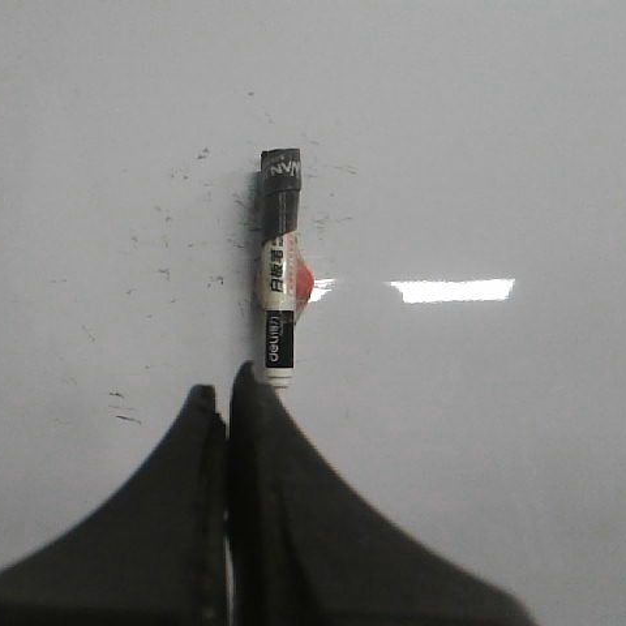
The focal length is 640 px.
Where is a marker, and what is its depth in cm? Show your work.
Position in the image: (281, 163)
Edge pixels: (278, 387), (281, 149)
Size in the image = sqrt((281 - 278)^2 + (387 - 149)^2) = 238 px
Physical size: about 11.7 cm
Distance from the camera = focal length * physical size / size in the image = 640 * 11.7 / 238 = 31.5 cm
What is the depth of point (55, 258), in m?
0.34
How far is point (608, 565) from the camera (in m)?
0.32
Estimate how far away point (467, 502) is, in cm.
32.3
